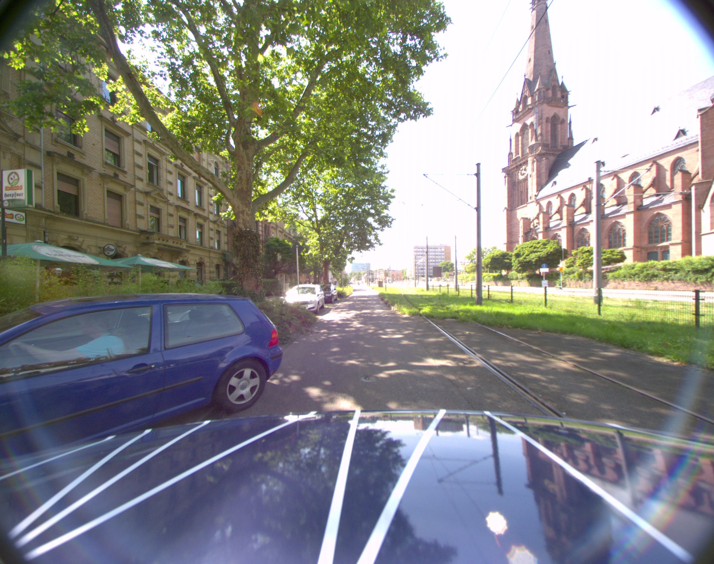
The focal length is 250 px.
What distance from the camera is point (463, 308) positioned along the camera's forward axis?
1326cm

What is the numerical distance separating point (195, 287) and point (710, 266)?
40570 mm

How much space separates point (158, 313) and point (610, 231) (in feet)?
201

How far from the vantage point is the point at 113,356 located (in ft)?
7.71

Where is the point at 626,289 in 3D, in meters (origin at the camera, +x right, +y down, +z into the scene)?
(30.45, 0.56, 28.44)

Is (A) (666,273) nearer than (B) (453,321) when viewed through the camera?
No

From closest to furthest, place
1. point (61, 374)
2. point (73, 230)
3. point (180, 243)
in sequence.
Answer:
1. point (61, 374)
2. point (73, 230)
3. point (180, 243)

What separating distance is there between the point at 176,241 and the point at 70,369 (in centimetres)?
2137

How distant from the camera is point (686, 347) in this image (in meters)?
5.42

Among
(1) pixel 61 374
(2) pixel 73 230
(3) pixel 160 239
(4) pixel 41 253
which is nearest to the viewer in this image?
(1) pixel 61 374

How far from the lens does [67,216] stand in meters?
14.4

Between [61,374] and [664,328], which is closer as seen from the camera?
[61,374]

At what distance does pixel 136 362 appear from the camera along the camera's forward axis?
2.42 m

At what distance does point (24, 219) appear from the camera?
11289 mm

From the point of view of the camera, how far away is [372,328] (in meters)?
9.13

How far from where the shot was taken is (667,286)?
24656mm

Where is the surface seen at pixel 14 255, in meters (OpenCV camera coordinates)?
(-11.57, -0.99, 8.43)

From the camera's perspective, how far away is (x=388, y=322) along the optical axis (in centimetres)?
1023

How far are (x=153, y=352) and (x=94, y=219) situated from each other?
1867cm

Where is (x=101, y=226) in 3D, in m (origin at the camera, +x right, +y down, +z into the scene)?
(-15.01, -3.41, 14.64)

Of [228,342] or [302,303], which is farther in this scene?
[302,303]

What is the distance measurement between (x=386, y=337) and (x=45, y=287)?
34.4ft

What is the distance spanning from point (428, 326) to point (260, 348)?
6920mm
